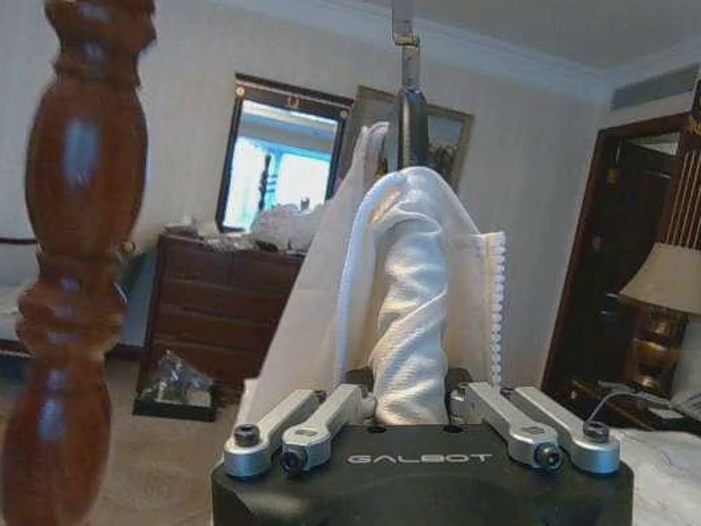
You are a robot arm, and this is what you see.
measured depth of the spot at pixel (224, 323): 2.98 metres
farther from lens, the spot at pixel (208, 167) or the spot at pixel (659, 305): the spot at pixel (208, 167)
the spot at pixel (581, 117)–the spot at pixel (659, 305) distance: 1.82 metres
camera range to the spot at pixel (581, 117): 3.67 metres
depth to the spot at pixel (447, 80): 3.50 metres
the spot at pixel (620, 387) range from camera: 2.42 metres
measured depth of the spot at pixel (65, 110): 0.37 metres
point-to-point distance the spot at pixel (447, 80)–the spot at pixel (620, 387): 2.22 metres
